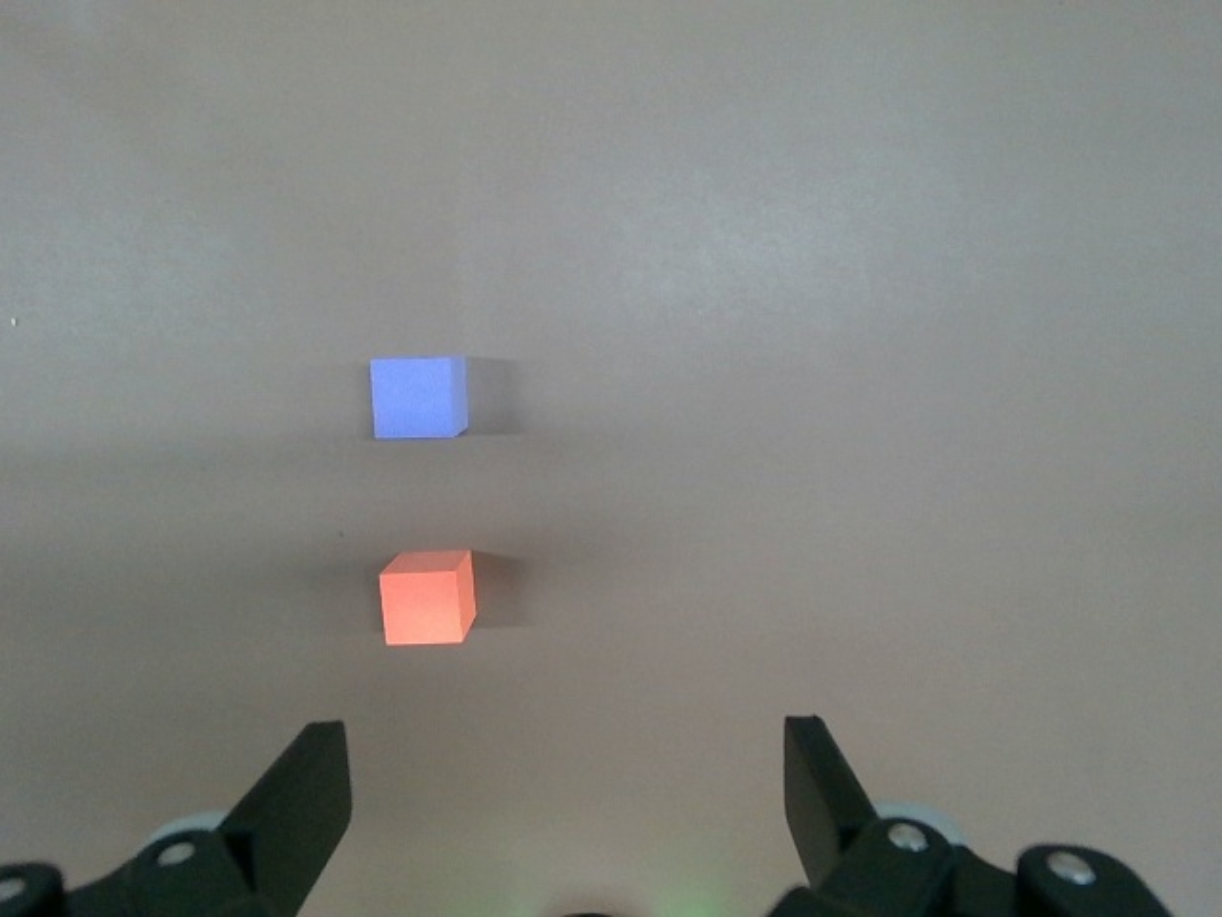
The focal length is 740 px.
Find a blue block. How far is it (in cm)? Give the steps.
Location: (417, 390)
Edges: (418, 359), (420, 439)
Size in the image = √((420 − 418)² + (439 − 359)²) = 80 px
Real size ≈ 6.0 cm
Depth = focal length × real size / size in the image = 740 × 6.0 / 80 = 55.5 cm
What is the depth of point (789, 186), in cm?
58.0
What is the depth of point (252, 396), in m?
0.617
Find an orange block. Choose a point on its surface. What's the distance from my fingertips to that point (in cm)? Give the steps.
Where the fingertips would meet: pixel (567, 730), depth ≈ 16.4 cm
Orange block: pixel (426, 583), depth ≈ 58.2 cm
Ahead = object depth − fingertip depth = 58.2 − 16.4 = 41.8 cm
Right of the fingertips ≈ -13.8 cm
Down from the fingertips ≈ 3.7 cm
Straight-line distance = √(ahead² + right² + down²) = √(41.8² + (-13.8)² + 3.7²) = 44.2 cm
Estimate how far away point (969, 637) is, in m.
0.647
